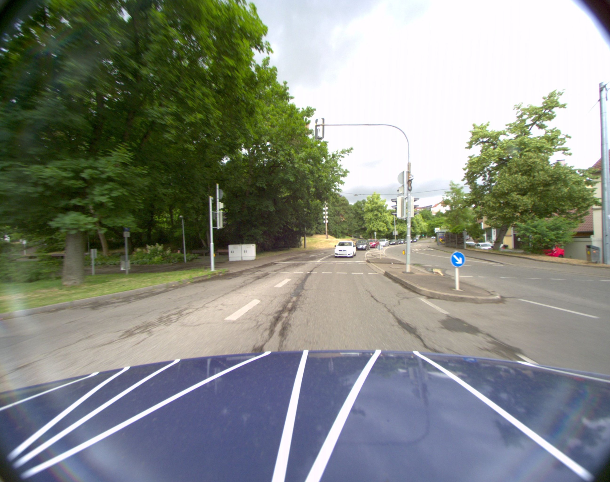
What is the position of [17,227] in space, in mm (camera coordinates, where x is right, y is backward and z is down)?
(-9478, -7026, -526)

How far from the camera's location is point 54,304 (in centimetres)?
660

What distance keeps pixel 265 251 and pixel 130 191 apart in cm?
2071

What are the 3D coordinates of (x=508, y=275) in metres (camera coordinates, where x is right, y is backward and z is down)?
(8.97, -9.47, 1.42)

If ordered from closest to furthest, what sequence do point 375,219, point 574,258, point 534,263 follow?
point 534,263 → point 574,258 → point 375,219

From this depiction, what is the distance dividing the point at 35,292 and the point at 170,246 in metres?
31.8

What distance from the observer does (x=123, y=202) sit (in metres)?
8.29

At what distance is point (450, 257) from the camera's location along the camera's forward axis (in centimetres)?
1801

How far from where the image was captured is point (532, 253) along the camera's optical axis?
46.2ft

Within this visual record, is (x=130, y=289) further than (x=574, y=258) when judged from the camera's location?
No

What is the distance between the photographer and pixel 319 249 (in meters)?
32.6

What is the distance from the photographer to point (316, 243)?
42866mm

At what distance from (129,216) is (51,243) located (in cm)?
4757

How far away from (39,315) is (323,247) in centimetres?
3415

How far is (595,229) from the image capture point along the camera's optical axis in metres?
22.5

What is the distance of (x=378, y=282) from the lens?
825 cm

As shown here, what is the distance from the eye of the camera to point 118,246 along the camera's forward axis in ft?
125

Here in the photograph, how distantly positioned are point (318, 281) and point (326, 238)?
51787 mm

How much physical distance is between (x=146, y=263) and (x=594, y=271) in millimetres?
28128

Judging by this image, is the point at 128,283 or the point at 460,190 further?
the point at 460,190

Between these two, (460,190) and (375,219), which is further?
(375,219)

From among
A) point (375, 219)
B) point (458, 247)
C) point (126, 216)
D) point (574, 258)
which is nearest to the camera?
point (126, 216)

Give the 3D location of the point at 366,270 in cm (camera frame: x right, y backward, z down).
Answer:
(325, -1154, 143)
